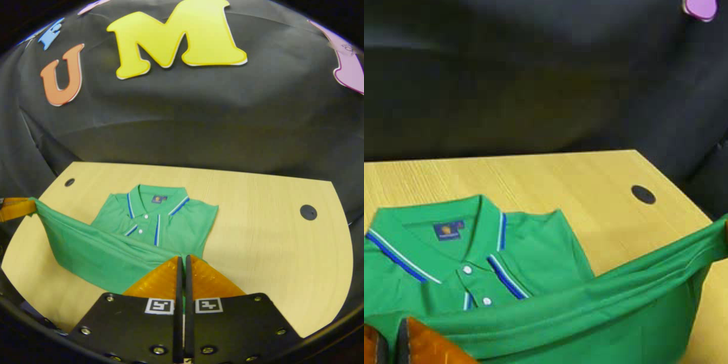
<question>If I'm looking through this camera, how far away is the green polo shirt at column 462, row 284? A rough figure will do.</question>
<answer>368 millimeters</answer>
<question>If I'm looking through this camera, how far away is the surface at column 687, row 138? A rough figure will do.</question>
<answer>903 millimeters</answer>
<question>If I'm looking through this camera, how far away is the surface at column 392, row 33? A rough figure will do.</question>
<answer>372 millimeters</answer>
